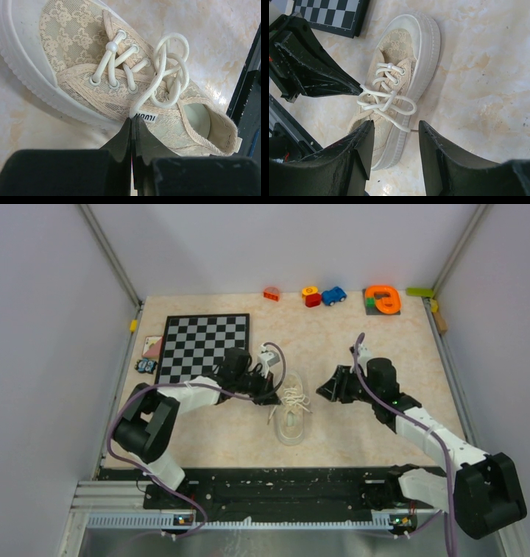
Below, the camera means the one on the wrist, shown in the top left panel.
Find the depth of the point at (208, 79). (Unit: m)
approximately 0.280m

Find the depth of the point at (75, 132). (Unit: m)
approximately 0.180m

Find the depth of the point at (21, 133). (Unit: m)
approximately 0.157m

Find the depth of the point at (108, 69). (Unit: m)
approximately 0.142m

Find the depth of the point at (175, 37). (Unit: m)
approximately 0.147m

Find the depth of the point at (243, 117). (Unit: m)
approximately 0.325m

